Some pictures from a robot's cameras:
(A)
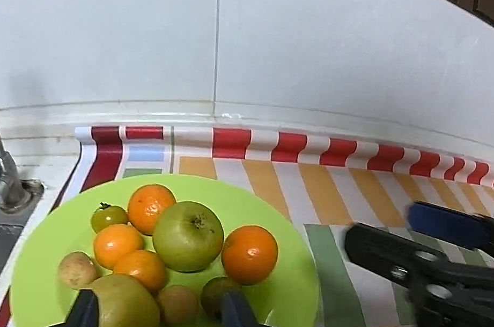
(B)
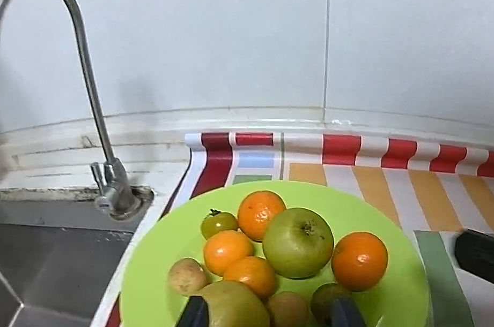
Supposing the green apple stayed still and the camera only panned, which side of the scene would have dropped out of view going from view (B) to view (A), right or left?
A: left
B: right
A
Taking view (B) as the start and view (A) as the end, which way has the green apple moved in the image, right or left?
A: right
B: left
B
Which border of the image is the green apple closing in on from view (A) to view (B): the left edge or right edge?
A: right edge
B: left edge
A
